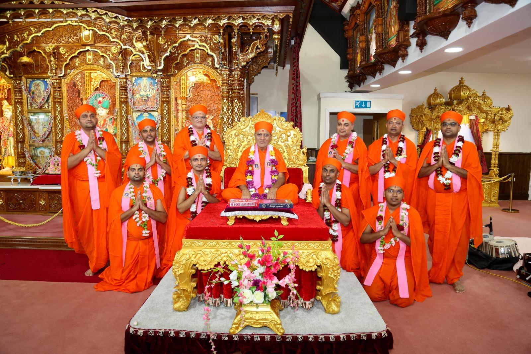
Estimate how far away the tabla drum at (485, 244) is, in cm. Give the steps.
Edge pixels: (489, 234), (482, 251)
Actual span: about 30.4 cm
Span in pixels = sqrt((489 - 482)^2 + (251 - 234)^2) = 18 px
Focal length: about 320 px
Distance from the camera = focal length * actual span / span in pixels = 320 * 30.4 / 18 = 540.4 cm
